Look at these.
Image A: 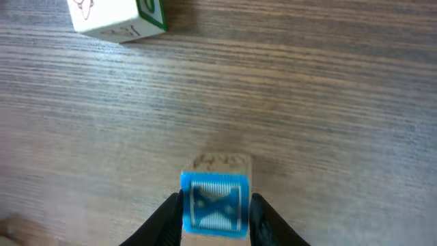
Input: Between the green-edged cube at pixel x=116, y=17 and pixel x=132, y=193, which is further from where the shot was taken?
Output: Depth comparison of pixel x=132, y=193 and the green-edged cube at pixel x=116, y=17: the farther is pixel x=132, y=193.
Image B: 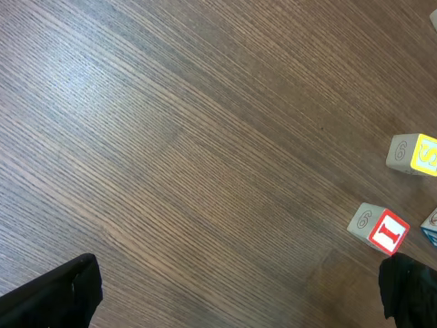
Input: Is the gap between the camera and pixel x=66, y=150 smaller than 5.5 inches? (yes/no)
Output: no
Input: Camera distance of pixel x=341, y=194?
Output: The distance between the camera and pixel x=341, y=194 comes out to 9.9 inches.
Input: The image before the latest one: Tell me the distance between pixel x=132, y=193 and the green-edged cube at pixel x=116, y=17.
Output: The actual distance between pixel x=132, y=193 and the green-edged cube at pixel x=116, y=17 is close to 3.9 inches.
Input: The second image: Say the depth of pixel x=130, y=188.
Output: The depth of pixel x=130, y=188 is 9.0 inches.
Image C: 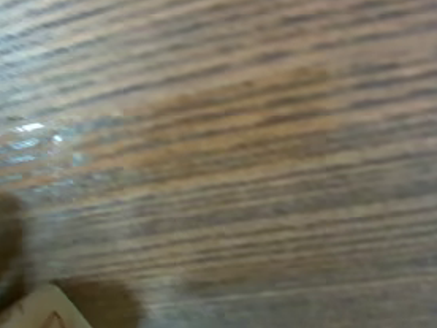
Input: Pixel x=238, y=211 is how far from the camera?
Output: In this image, the depth of pixel x=238, y=211 is roughly 4.2 inches.
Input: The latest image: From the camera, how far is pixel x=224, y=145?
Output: Seen from the camera, pixel x=224, y=145 lies at a depth of 4.0 inches.
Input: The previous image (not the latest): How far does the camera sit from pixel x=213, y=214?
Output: Pixel x=213, y=214 sits 9.3 inches from the camera.
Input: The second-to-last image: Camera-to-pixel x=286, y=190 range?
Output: Along the camera's viewing axis, pixel x=286, y=190 is 9.6 inches out.
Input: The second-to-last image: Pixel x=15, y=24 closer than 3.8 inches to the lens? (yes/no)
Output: no
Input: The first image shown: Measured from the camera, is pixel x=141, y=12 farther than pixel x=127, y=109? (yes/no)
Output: no
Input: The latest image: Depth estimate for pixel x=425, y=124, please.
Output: From where the picture was taken, pixel x=425, y=124 is about 3.9 inches away.
